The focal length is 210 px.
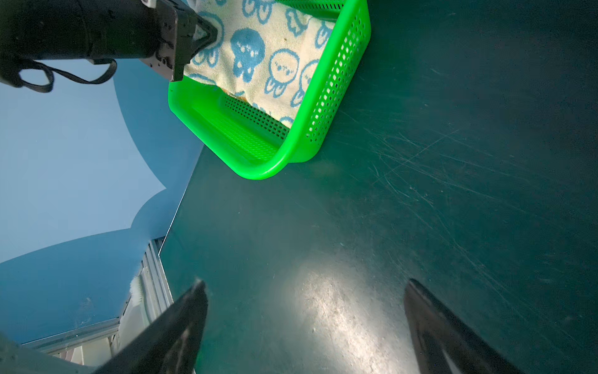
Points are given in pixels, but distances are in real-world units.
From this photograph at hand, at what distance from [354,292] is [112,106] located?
51.9 cm

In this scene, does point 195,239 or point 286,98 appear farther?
point 195,239

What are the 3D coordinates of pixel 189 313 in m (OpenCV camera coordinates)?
(-0.042, 0.046, 0.085)

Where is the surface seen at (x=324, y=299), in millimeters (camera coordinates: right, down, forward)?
(32, 129, 269)

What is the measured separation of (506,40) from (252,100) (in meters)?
0.289

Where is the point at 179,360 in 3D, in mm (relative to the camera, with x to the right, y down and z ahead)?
(-45, 60, 83)

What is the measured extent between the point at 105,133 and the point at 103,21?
0.349m

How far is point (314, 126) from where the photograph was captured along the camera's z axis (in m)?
0.245

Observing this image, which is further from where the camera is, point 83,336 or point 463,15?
point 83,336

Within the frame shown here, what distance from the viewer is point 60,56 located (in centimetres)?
15.5

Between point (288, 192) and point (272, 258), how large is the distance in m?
0.098

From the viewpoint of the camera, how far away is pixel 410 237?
217 mm

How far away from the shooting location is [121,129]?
1.405ft

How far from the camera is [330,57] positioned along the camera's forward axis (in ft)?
0.611

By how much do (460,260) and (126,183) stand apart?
625mm

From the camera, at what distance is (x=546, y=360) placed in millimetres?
157

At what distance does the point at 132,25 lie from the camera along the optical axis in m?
0.177

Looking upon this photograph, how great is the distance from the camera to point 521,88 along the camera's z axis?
6.91 inches

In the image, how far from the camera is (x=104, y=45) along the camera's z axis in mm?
168

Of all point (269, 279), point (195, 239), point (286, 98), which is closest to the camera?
point (286, 98)

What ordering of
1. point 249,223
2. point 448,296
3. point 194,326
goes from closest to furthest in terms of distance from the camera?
point 194,326
point 448,296
point 249,223

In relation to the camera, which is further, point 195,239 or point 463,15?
point 195,239

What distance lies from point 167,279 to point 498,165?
2.111ft
